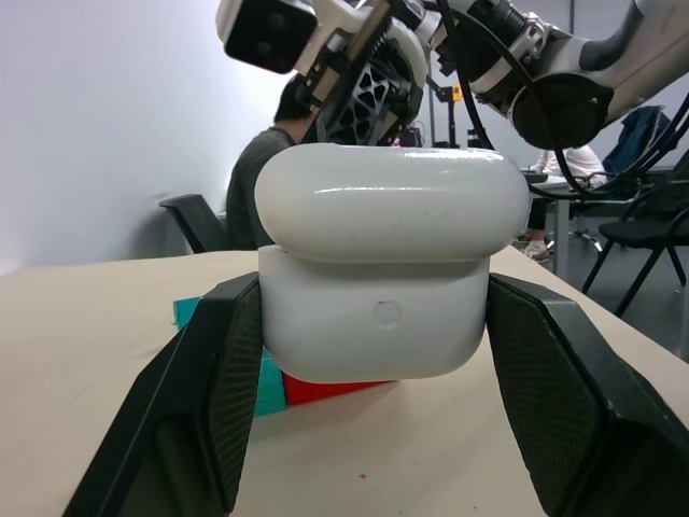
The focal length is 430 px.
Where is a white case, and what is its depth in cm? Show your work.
Pixel: (377, 275)
Edge pixels: (258, 263), (489, 263)
Span in pixels = 489 − 258 = 231 px
Actual span ≈ 5.0 cm
Depth = focal length × actual span / span in pixels = 430 × 5.0 / 231 = 9.3 cm
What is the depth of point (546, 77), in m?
0.294
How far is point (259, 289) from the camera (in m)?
0.094
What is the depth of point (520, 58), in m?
0.298
